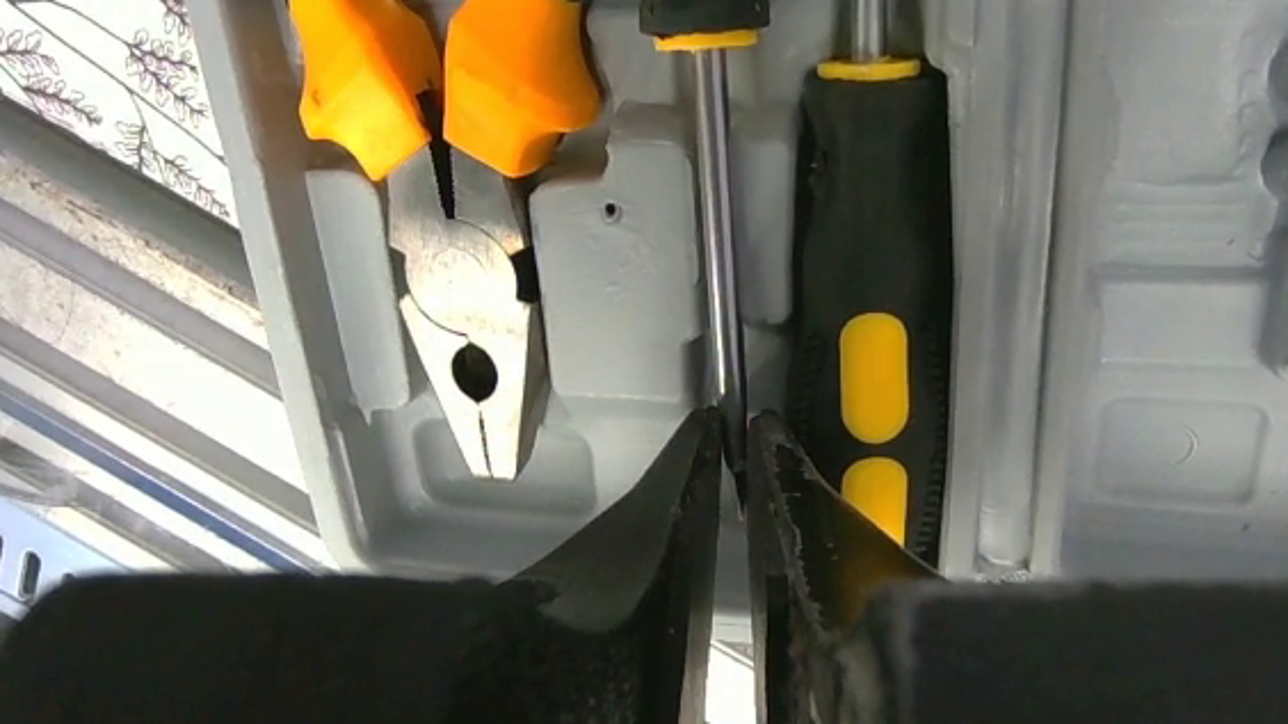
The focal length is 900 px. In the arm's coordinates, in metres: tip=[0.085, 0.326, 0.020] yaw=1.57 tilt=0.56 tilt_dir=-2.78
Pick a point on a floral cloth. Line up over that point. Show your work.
Floral cloth: pixel (99, 53)
Where the gripper would land: (751, 399)
Gap right in the picture ≈ -0.128 m
Gap up in the picture ≈ 0.059 m
Picture right, in the arm's axes = (cos(yaw), sin(yaw)) = (cos(1.57), sin(1.57)) = (0.001, 1.000)
Picture up, in the arm's axes = (-sin(yaw), cos(yaw)) = (-1.000, 0.001)
Move = gap right * picture right + gap up * picture up = -0.128 * (0.001, 1.000) + 0.059 * (-1.000, 0.001) = (-0.059, -0.128) m
Target = tip + move = (0.085, 0.326) + (-0.059, -0.128) = (0.026, 0.198) m
Length of the move = sqrt((-0.059)^2 + (-0.128)^2) = 0.141 m
Lined up before moving (within 0.02 m)? 0.141 >= 0.02, so no
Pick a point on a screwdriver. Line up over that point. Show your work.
Screwdriver: pixel (875, 208)
Where the gripper would land: (751, 399)
Gap right in the picture ≈ 0.022 m
Gap up in the picture ≈ 0.041 m
Picture right, in the arm's axes = (cos(yaw), sin(yaw)) = (cos(1.57), sin(1.57)) = (0.001, 1.000)
Picture up, in the arm's axes = (-sin(yaw), cos(yaw)) = (-1.000, 0.001)
Move = gap right * picture right + gap up * picture up = 0.022 * (0.001, 1.000) + 0.041 * (-1.000, 0.001) = (-0.041, 0.022) m
Target = tip + move = (0.085, 0.326) + (-0.041, 0.022) = (0.044, 0.348) m
Length of the move = sqrt((-0.041)^2 + 0.022^2) = 0.047 m
Lined up before moving (within 0.02 m)? 0.047 >= 0.02, so no
